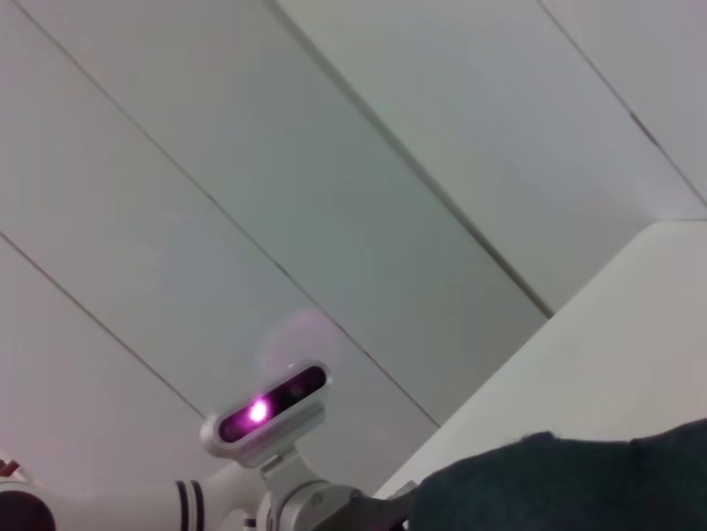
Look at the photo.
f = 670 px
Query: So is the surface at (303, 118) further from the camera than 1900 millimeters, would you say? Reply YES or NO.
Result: NO
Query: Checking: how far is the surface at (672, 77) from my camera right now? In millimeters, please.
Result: 580 millimeters
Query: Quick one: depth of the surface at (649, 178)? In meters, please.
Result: 0.73 meters
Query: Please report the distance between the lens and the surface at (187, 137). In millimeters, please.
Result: 1437 millimeters
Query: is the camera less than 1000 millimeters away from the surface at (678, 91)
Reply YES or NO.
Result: YES
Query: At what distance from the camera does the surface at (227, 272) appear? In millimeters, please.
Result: 1490 millimeters
